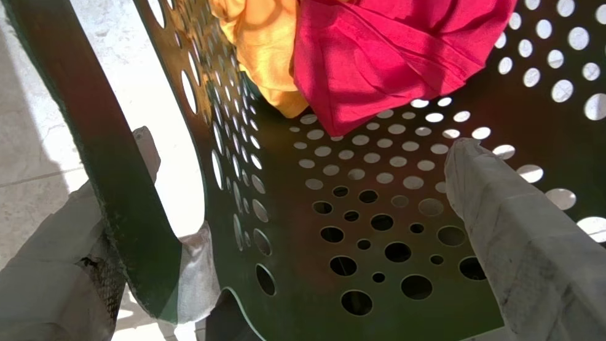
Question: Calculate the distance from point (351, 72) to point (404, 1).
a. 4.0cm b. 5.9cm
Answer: b

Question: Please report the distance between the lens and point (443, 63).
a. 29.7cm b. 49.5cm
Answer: a

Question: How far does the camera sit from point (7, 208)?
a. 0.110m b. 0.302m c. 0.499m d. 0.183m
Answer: c

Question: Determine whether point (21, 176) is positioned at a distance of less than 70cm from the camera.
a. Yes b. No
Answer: a

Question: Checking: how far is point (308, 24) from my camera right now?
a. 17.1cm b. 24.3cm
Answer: b

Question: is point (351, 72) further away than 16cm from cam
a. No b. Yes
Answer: b

